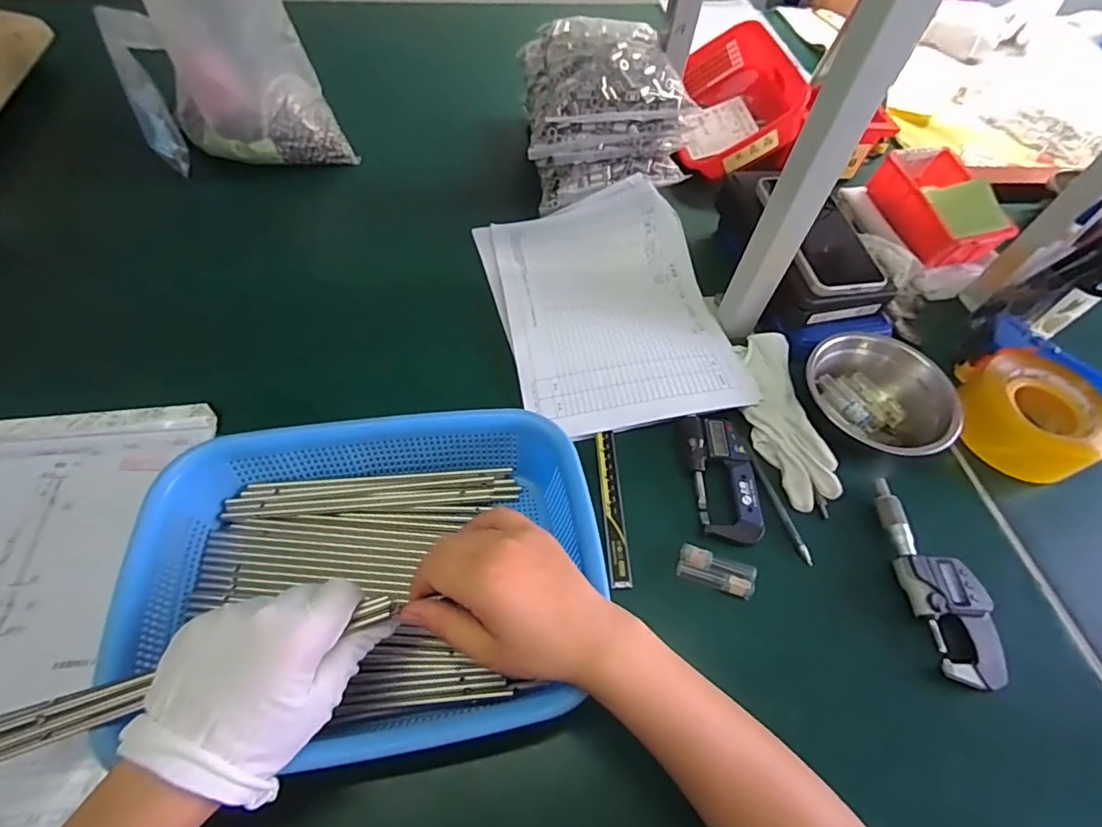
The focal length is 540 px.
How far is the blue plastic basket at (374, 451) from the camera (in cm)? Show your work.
Opposite edges: (99, 646), (609, 584)
Real span ≈ 34.6 cm
Apparent span = √((609 − 99)² + (646 − 584)²) = 514 px
Distance from the camera = focal length × real span / apparent span = 540 × 34.6 / 514 = 36.4 cm
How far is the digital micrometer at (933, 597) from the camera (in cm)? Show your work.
Opposite edges: (884, 478), (989, 690)
Real span ≈ 18.5 cm
Apparent span = √((989 − 884)² + (690 − 478)²) = 237 px
Distance from the camera = focal length × real span / apparent span = 540 × 18.5 / 237 = 42.2 cm
